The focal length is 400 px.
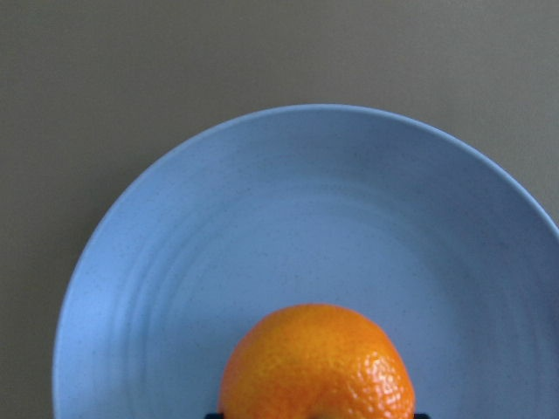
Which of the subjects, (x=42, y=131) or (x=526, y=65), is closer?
(x=526, y=65)

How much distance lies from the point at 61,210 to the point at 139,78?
83 millimetres

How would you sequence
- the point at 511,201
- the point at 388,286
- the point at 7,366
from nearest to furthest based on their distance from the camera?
the point at 511,201
the point at 388,286
the point at 7,366

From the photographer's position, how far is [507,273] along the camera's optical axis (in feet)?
0.571

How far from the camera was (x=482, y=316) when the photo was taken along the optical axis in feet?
0.589

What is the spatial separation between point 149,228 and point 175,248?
0.63 inches

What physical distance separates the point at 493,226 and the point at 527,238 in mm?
13

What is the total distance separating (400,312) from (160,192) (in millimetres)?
123

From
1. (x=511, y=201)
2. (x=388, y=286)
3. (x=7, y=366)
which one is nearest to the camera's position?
(x=511, y=201)

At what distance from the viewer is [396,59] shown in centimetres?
20.6

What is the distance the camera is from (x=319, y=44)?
0.212 meters

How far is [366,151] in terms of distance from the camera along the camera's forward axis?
183 millimetres

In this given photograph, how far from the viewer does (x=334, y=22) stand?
21.2cm

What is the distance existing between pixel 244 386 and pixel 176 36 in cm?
18.2

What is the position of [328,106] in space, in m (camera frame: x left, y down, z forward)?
(-0.020, -0.043, 0.171)

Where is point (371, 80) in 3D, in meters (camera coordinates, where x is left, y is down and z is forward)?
(-0.047, -0.065, 0.207)

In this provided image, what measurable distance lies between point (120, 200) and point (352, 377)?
12.0 centimetres

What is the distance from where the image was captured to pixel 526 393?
0.558 feet

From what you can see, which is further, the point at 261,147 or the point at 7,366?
the point at 7,366

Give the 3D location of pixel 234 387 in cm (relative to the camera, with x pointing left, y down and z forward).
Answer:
(1.5, 6.0, 13.6)

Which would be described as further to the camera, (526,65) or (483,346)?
(526,65)

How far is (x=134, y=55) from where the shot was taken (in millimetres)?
222

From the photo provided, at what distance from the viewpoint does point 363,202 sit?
192mm
